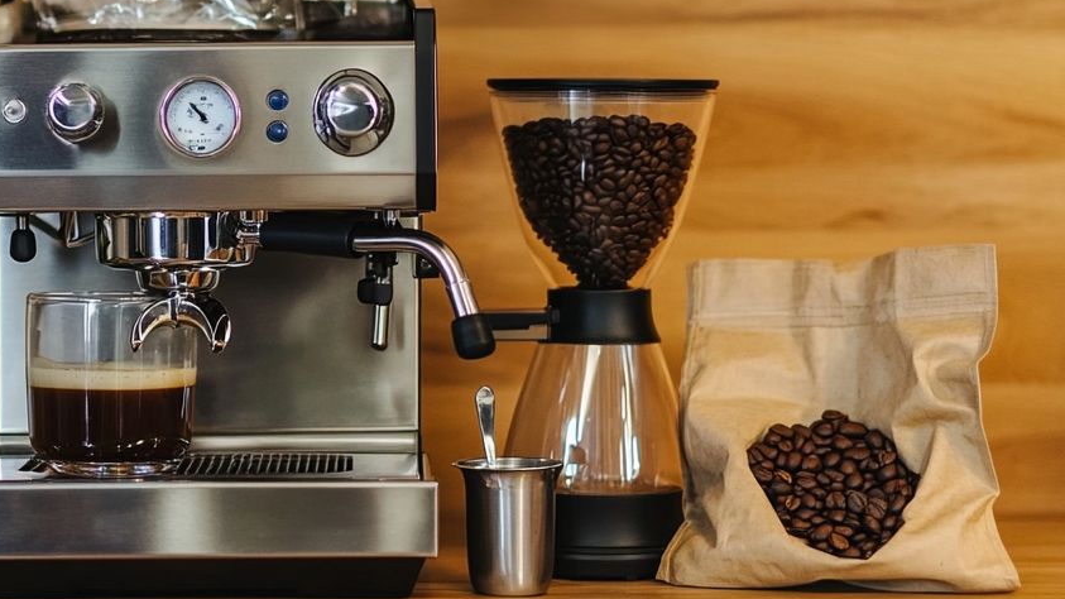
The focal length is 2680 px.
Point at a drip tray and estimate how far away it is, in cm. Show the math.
Position in the image: (239, 465)
Opposite edges: (20, 469), (351, 463)
Size in the image = √((351 − 20)² + (469 − 463)²) = 331 px
Real size ≈ 19.5 cm
Depth = focal length × real size / size in the image = 2680 × 19.5 / 331 = 157.9 cm
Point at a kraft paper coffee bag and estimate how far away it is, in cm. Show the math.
Position in the image: (862, 374)
Opposite edges: (802, 583), (874, 258)
Size in the image = √((874 − 802)² + (583 − 258)²) = 333 px
Real size ≈ 19.8 cm
Depth = focal length × real size / size in the image = 2680 × 19.8 / 333 = 159.4 cm
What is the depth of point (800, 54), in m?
1.84
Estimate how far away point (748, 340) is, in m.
1.65
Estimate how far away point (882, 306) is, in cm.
162.5
